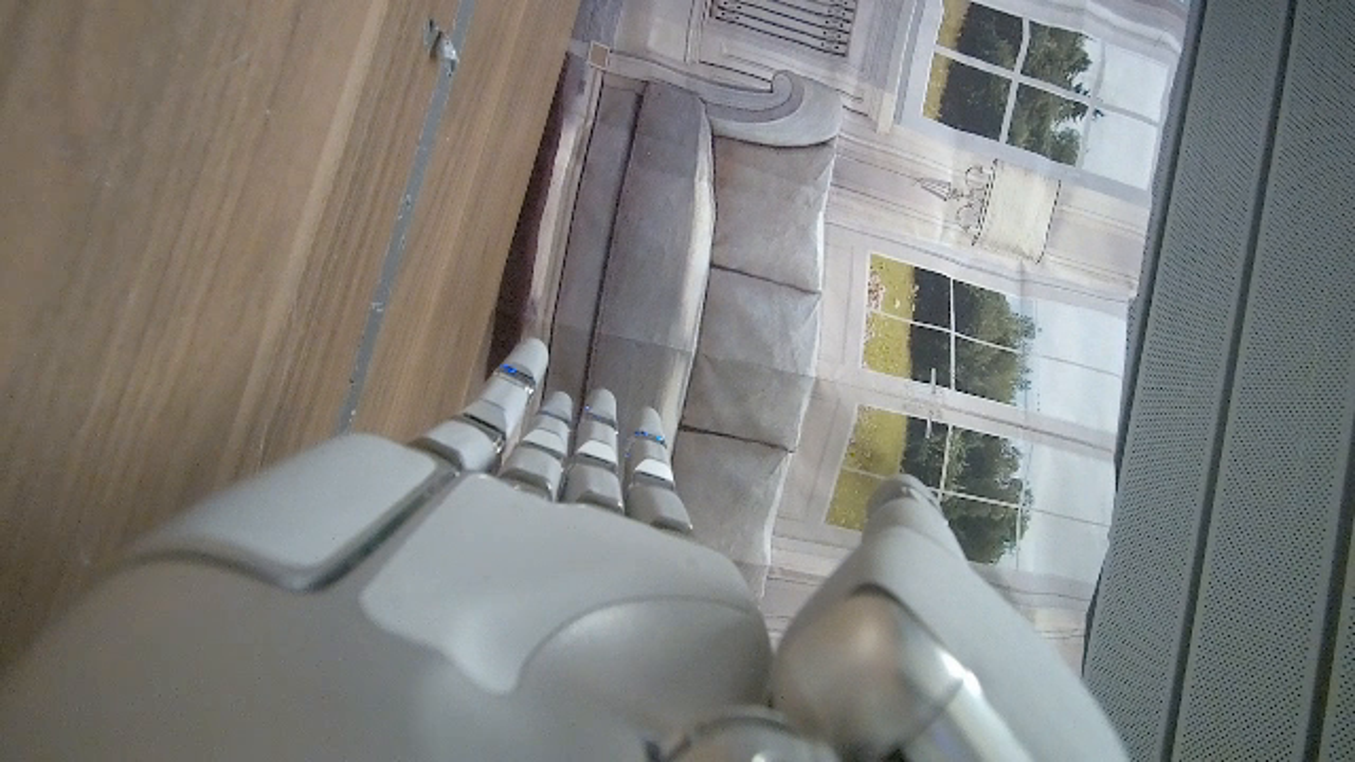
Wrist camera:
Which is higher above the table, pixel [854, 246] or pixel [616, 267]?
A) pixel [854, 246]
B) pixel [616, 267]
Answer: A)
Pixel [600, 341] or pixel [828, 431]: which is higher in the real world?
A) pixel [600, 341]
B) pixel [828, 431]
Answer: B)
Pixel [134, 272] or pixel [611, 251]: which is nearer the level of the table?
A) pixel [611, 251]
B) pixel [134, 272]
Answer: B)
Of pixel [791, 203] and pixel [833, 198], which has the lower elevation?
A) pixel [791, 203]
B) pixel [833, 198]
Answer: A)
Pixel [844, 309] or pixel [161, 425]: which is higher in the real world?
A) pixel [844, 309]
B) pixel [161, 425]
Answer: A)
